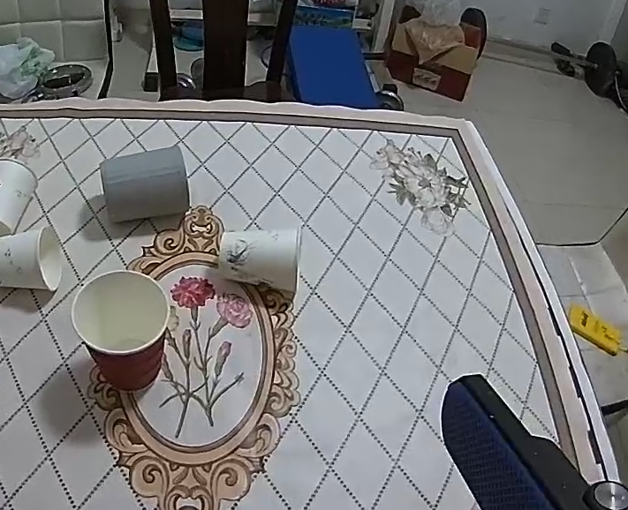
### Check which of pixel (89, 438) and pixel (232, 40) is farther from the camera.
pixel (232, 40)

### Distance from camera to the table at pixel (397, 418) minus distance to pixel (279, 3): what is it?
roughly -151.6 centimeters

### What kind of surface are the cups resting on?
They are on a table with a white, decorated covering.

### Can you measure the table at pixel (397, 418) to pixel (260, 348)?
roughly 16.2 centimeters

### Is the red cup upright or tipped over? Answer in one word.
Upright

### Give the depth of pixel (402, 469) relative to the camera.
roughly 50.6 centimeters

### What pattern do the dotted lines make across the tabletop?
A diamond lattice

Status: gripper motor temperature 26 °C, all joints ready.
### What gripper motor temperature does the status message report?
26 °C

